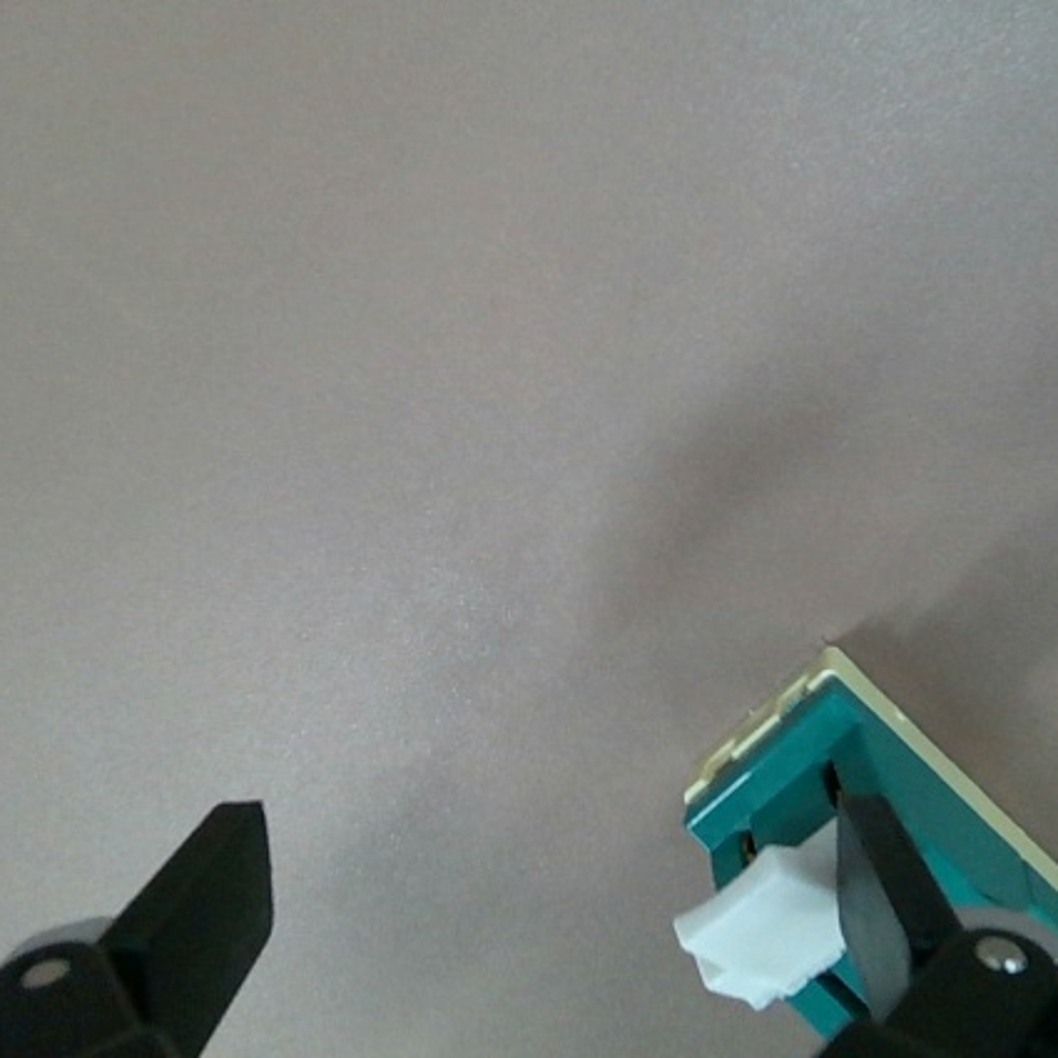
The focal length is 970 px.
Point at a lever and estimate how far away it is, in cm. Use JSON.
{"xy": [763, 932], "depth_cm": 16.3}
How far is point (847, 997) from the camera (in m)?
0.172
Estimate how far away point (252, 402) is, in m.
0.231
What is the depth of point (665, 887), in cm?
22.4
